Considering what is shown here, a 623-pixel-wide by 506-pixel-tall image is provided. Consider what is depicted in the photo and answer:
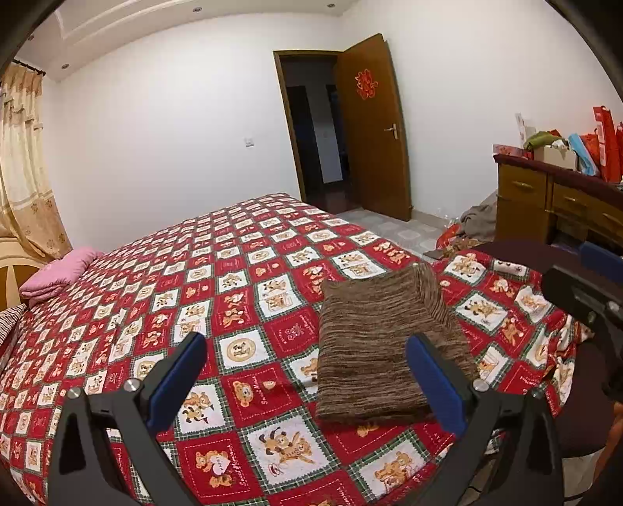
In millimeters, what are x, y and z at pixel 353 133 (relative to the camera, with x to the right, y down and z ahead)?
(532, -1519, 2769)

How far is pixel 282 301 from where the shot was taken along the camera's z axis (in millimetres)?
432

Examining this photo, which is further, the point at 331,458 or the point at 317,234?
the point at 317,234

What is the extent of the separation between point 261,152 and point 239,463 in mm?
2565

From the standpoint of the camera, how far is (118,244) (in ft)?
5.98

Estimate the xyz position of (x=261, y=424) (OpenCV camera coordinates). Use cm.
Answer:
(-5.5, 18.8, 21.4)

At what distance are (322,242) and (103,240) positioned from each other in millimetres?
2336

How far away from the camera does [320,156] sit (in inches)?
141.78

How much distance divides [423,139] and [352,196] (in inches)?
57.37

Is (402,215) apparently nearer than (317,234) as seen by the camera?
No

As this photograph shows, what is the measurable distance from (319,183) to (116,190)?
285.9 centimetres

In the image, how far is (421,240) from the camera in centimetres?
200.7

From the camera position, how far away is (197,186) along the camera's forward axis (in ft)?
6.95

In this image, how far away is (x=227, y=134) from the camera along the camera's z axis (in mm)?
2107

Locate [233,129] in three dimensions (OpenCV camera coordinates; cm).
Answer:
(-77.0, -125.7, 212.3)

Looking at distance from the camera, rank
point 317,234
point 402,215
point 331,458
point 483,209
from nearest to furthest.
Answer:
point 331,458 < point 317,234 < point 483,209 < point 402,215

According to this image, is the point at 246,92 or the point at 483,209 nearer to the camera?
the point at 483,209

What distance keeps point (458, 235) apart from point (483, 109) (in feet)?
3.56

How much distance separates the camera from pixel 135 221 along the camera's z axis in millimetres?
1869

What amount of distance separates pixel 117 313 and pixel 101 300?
0.581ft

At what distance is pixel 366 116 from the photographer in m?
2.45

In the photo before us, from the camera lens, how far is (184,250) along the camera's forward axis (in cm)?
80.9

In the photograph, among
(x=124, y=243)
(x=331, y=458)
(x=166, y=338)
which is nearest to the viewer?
(x=331, y=458)
